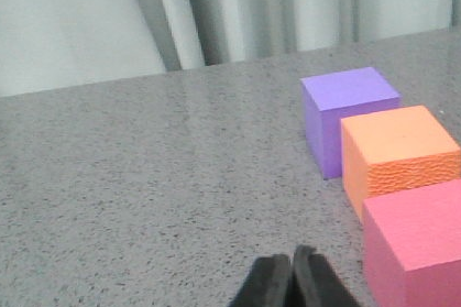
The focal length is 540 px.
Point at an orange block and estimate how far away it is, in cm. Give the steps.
Pixel: (399, 149)
Endpoints: (343, 172), (445, 129)
Size in the image = √((445 − 343)² + (172 − 129)²) = 111 px
True size ≈ 7.5 cm
Depth = focal length × true size / size in the image = 540 × 7.5 / 111 = 36.5 cm
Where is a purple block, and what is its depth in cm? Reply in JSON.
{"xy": [338, 96], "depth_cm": 40.2}
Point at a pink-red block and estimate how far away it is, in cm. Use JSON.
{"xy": [443, 259], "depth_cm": 25.1}
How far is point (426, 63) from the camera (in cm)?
57.8
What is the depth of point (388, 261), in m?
0.268
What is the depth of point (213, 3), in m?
0.636
